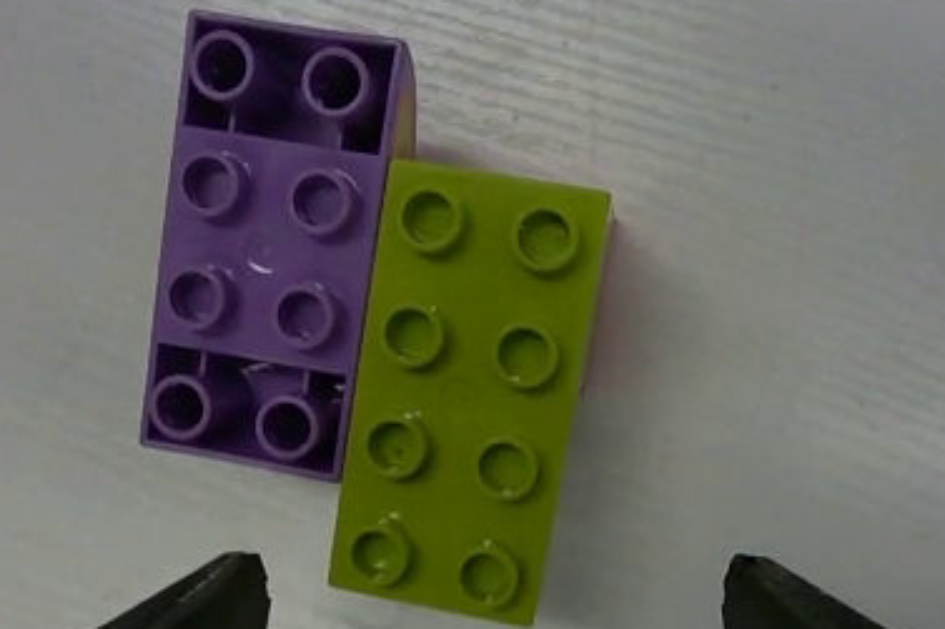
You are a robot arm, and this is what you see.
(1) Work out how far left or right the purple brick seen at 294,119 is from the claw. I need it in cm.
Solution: left by 2.8 cm
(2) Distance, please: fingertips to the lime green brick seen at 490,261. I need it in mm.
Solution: 47 mm
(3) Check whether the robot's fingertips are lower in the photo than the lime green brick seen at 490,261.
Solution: yes
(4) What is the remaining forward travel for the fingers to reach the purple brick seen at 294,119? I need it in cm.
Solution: 4.4 cm
